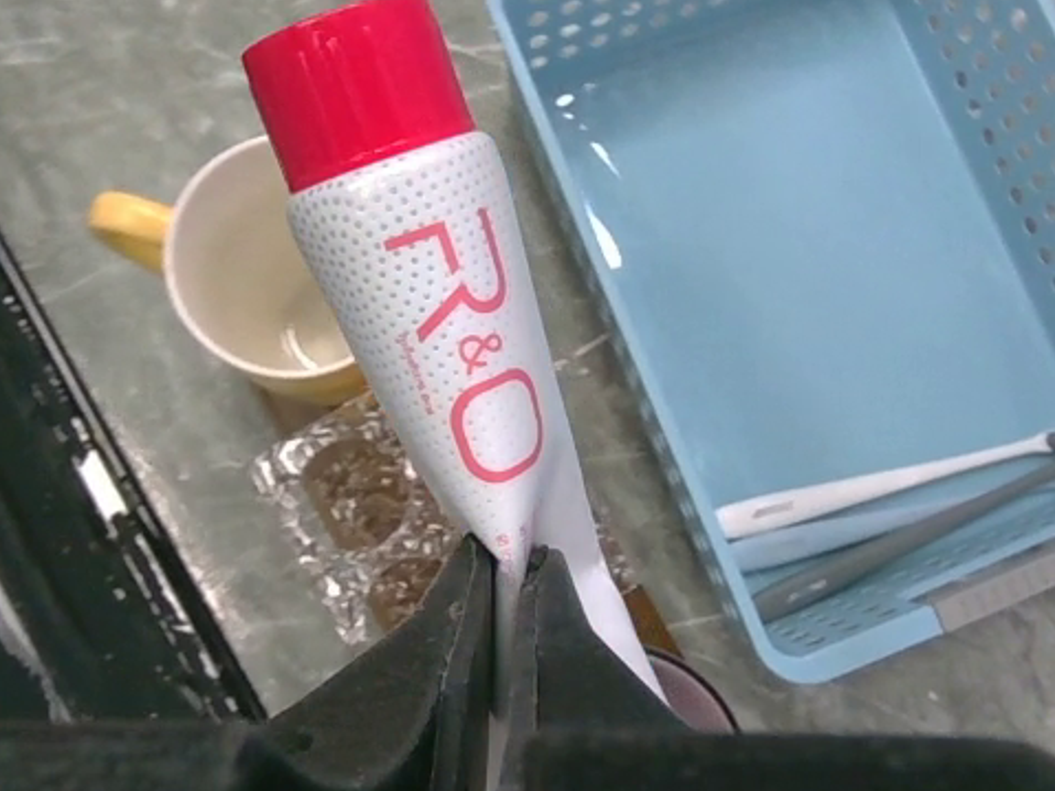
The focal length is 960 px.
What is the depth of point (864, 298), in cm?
43.9
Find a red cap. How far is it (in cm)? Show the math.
Position in the image: (353, 76)
Opposite edges: (263, 118), (448, 54)
Apparent size = sqrt((448 - 263)**2 + (118 - 54)**2) = 196 px
Physical size ~ 2.6 cm
Depth = focal length * physical size / apparent size = 960 * 2.6 / 196 = 12.7 cm
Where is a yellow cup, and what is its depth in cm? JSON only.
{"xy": [210, 241], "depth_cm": 32.1}
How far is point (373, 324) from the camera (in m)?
0.127
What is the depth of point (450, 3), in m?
0.452
